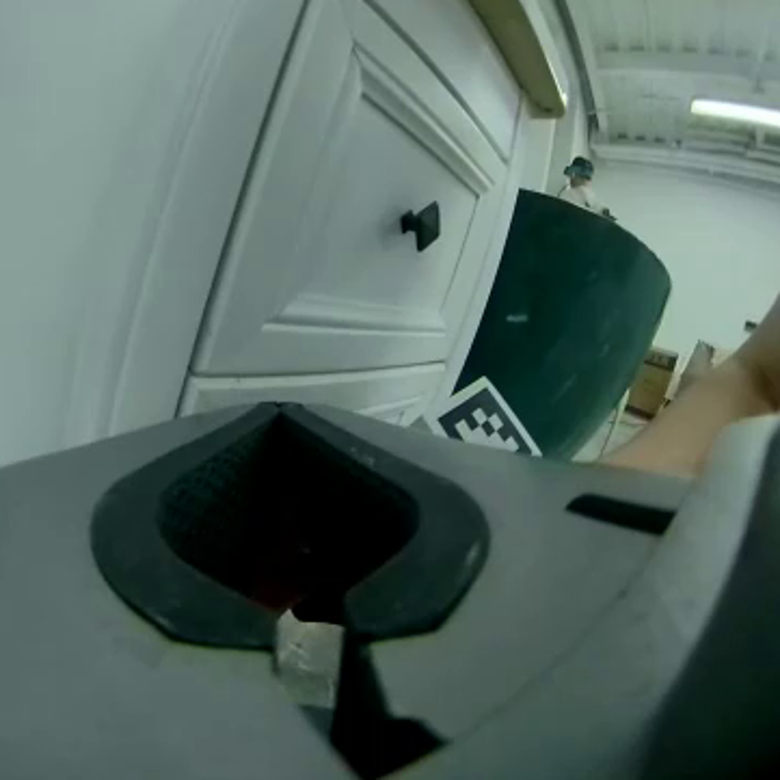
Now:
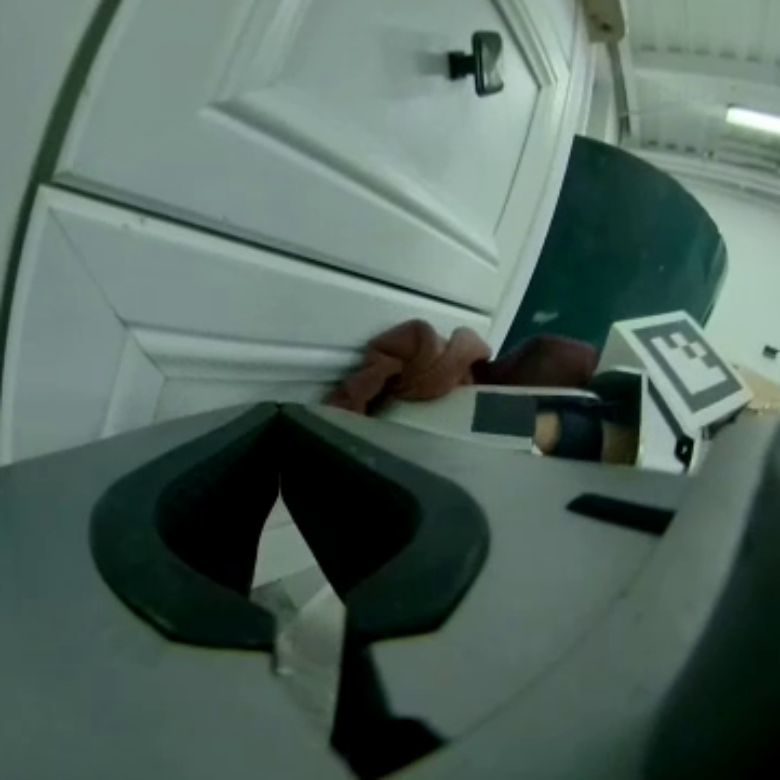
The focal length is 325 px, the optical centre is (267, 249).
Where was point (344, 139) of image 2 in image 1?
[337, 303]
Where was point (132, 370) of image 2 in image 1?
hidden
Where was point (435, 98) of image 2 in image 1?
[394, 251]
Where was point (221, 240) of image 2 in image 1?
[276, 374]
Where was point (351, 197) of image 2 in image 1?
[341, 333]
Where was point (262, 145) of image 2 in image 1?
[296, 326]
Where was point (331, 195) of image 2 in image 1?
[331, 336]
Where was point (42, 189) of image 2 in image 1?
[196, 374]
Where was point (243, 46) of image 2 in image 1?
[285, 281]
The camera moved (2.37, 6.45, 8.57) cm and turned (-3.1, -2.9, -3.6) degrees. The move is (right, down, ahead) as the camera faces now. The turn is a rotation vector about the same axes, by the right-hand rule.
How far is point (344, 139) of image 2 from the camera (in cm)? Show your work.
Match in image 1: (337, 303)
Lens distortion: small
Corrected for the turn = (337, 303) rotated by (3.1, 2.9, 3.6) degrees = (351, 290)
Disparity in y = 290 - 139 = 151 px
Pixels from centre = 290 - 249 = 41 px
Depth = (focal length · move down - pixels from centre · move ahead) / disparity = (325 · 6.45 - 41 · 8.57) / 151 = (2096.25 - 351.37) / 151 = 1744.88 / 151 = 11.6 cm
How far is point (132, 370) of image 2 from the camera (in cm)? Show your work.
Match in image 1: hidden, so can't triangulate
Depth by eye ≈ 9.1 cm
